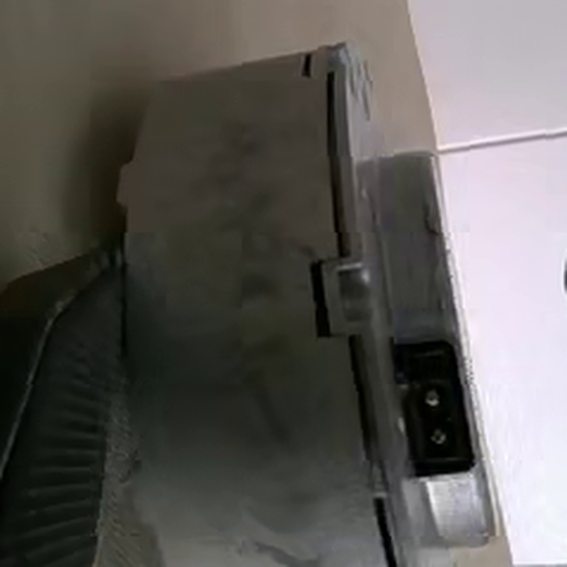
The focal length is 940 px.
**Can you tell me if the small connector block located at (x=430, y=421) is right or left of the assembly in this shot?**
right

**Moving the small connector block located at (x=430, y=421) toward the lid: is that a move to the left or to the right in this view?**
left

